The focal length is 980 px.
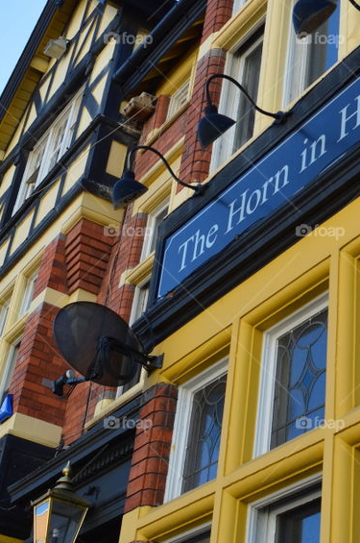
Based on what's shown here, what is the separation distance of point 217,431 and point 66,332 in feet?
5.80

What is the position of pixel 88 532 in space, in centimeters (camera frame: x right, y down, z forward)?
(-80, 230, 907)

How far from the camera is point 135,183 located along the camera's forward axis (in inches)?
335

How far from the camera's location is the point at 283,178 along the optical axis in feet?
21.9

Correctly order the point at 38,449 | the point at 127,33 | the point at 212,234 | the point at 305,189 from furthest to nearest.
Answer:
1. the point at 127,33
2. the point at 38,449
3. the point at 212,234
4. the point at 305,189

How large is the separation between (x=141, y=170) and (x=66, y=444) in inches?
135

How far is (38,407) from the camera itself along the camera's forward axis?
11.7m

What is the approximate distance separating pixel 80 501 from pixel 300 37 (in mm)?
4256

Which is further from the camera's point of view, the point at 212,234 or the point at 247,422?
the point at 212,234

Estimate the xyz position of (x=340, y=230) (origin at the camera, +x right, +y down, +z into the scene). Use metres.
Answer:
(0.96, -0.25, 5.86)

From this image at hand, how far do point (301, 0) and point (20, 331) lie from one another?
787 centimetres

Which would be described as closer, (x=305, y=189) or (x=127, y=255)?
(x=305, y=189)

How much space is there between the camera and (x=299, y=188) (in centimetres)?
636

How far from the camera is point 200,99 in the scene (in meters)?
8.77

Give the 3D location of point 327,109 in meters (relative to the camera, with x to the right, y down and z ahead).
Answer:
(0.98, -1.08, 6.45)

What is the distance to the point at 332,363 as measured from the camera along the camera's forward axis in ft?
18.0

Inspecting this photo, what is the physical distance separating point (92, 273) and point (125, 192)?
4063 mm

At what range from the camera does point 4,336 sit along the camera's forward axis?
44.2ft

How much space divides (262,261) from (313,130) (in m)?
0.95

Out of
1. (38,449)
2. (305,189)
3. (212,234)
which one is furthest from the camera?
(38,449)

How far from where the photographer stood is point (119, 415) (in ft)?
31.5

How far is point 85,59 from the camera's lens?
49.8 feet

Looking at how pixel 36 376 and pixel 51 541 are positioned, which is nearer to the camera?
pixel 51 541
